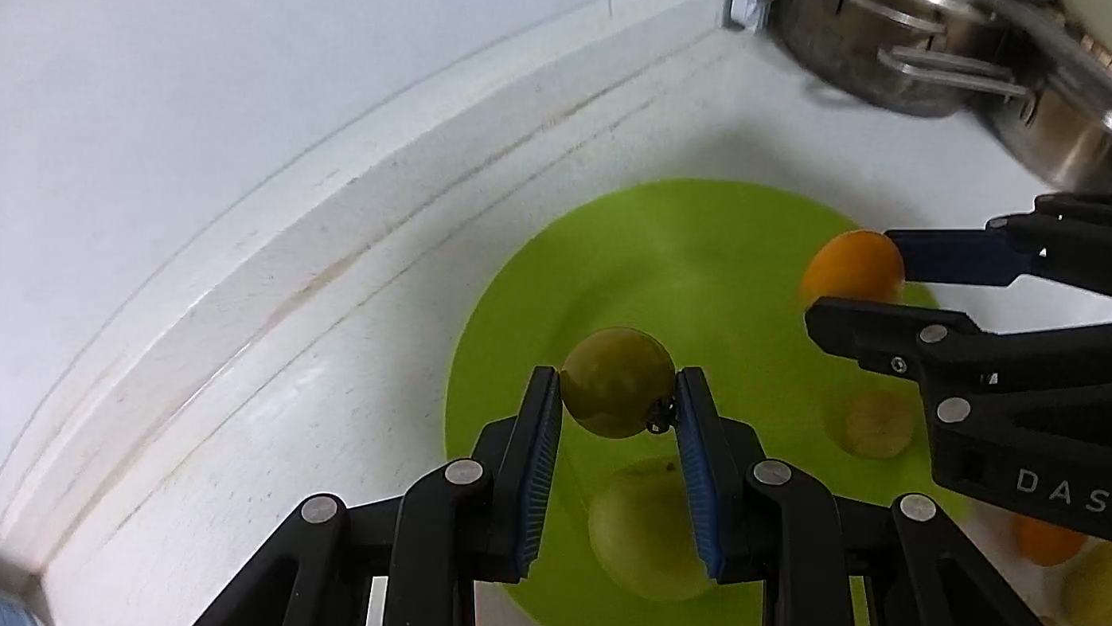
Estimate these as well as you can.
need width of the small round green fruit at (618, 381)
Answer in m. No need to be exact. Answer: 0.03 m
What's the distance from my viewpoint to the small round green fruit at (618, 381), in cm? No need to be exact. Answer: 11 cm
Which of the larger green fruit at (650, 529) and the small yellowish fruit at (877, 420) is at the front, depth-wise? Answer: the larger green fruit
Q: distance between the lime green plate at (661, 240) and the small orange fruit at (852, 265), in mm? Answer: 103 mm
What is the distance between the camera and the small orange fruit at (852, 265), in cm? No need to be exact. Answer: 14 cm
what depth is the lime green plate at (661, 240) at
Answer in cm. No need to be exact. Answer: 23 cm
